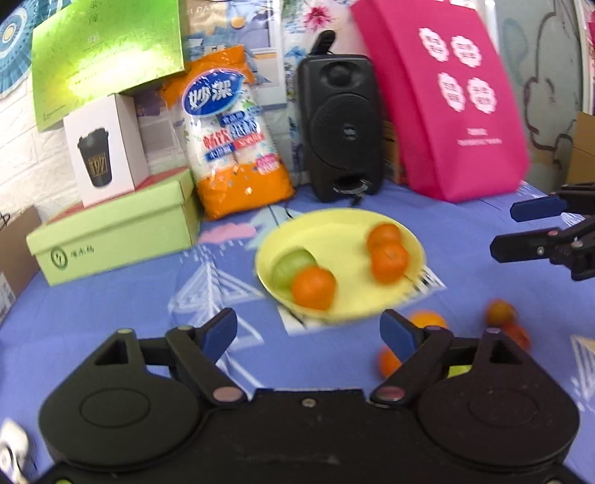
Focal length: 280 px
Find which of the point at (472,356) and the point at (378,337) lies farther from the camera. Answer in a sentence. Of the point at (472,356) and the point at (378,337), the one with the larger depth is the point at (378,337).
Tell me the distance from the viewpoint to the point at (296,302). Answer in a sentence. The point at (296,302) lies at roughly 241 millimetres from the camera.
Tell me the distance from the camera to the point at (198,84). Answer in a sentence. The point at (198,84) lies at roughly 333 millimetres from the camera.
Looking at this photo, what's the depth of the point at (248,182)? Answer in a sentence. The depth at the point at (248,182) is 404 millimetres.
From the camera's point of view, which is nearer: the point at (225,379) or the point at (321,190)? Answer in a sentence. Of the point at (225,379) and the point at (321,190), nearest the camera position is the point at (225,379).
